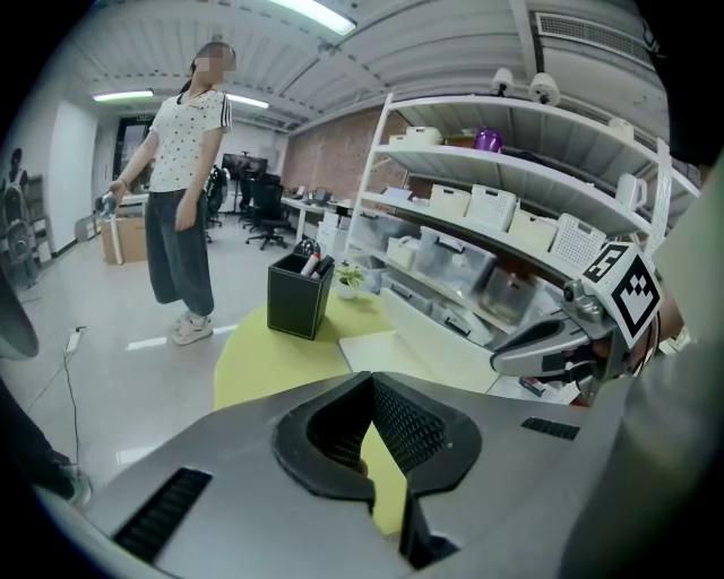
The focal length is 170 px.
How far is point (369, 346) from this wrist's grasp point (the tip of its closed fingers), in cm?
21.0

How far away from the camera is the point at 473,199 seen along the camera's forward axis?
86.7 centimetres

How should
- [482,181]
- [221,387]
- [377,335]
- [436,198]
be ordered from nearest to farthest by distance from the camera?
[221,387], [377,335], [436,198], [482,181]

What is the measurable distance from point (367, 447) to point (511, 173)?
1383mm

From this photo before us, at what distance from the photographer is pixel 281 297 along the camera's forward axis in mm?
251

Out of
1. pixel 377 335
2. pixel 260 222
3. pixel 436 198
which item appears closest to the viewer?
pixel 377 335

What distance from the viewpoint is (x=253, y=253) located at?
2169mm

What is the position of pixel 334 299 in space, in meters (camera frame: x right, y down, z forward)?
(-0.087, 0.029, 0.436)

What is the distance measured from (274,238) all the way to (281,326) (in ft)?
9.554

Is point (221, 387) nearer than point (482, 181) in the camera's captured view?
Yes

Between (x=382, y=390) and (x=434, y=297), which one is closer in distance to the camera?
(x=382, y=390)

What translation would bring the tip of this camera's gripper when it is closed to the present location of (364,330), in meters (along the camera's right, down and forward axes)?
(-0.015, 0.039, 0.251)

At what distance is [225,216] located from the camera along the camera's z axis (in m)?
3.687

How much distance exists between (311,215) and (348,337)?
11.322ft

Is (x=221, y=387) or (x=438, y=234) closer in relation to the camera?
(x=221, y=387)

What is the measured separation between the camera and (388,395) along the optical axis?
3.34 inches

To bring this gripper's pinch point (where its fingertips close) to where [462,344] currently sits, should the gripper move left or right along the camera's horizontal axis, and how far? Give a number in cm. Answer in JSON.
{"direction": "right", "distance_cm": 10.6}

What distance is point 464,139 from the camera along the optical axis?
82.2cm

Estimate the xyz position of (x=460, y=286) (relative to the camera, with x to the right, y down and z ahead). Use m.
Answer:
(0.547, -0.007, 0.937)

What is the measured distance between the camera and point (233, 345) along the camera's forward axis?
222mm

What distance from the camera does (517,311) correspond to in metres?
0.737

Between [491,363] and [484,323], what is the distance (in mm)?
979

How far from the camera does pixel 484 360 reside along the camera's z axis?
0.556 feet

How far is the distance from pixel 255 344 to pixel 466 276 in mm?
1024

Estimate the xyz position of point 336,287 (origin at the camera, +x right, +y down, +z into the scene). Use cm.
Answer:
(-8.1, 0.0, 44.0)

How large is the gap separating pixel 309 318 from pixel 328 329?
2.87 inches

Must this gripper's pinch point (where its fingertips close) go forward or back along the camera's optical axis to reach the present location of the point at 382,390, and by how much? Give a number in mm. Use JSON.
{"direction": "back", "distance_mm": 19}
